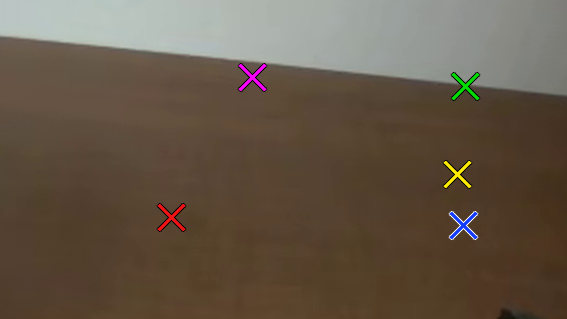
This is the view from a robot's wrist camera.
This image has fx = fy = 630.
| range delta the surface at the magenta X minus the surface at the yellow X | 8.9 centimetres |
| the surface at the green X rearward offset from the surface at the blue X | 20.1 centimetres |
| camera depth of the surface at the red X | 39.6 centimetres |
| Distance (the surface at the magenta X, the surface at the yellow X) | 20.0 centimetres |
